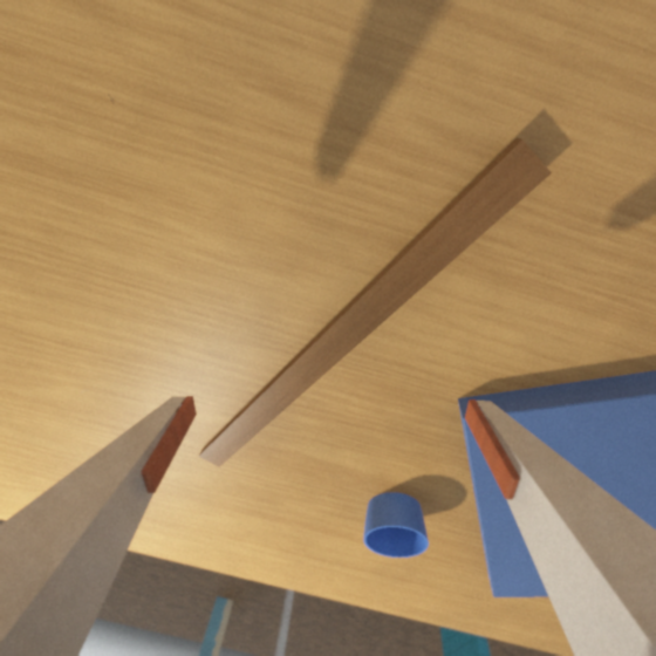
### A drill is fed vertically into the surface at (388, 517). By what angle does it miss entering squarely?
86 degrees

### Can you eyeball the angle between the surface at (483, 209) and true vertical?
90 degrees

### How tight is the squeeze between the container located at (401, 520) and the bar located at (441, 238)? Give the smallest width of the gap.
8cm

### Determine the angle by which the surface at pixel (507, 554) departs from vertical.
90 degrees

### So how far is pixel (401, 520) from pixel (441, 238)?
15cm

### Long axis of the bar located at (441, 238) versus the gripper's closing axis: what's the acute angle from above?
52 degrees

